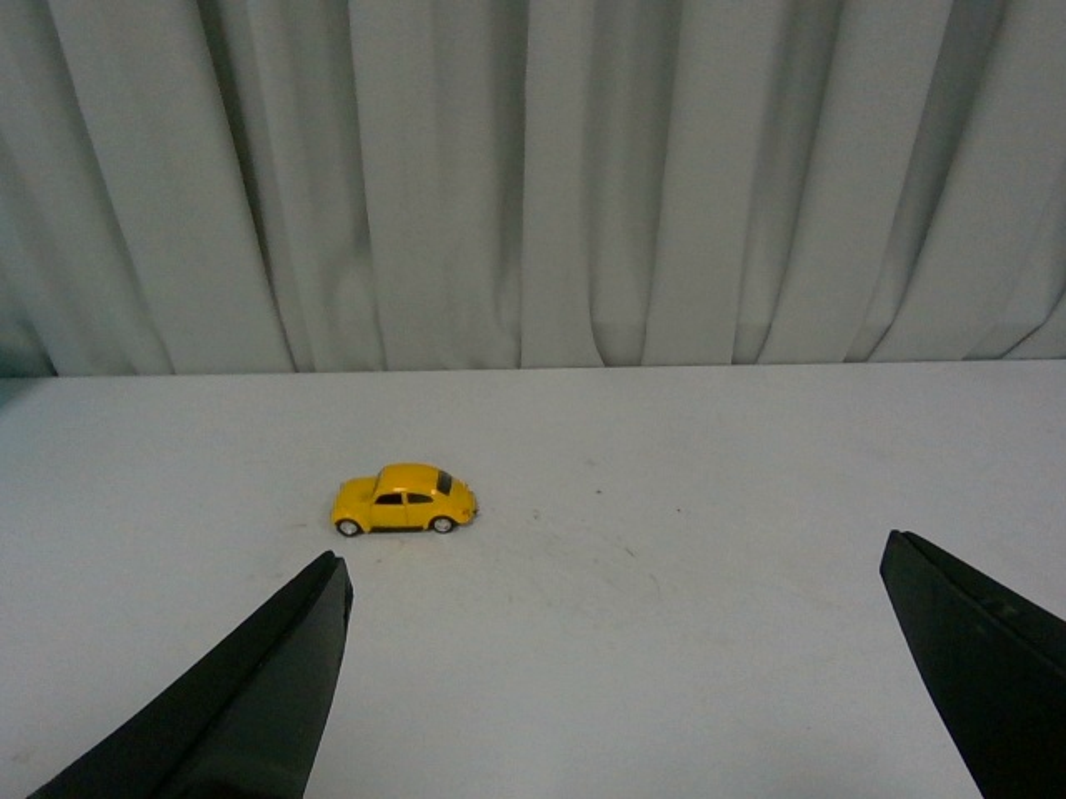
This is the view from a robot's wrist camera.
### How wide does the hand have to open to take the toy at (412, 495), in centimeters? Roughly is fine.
About 5 centimeters

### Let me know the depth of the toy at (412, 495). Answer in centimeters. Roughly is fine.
About 46 centimeters

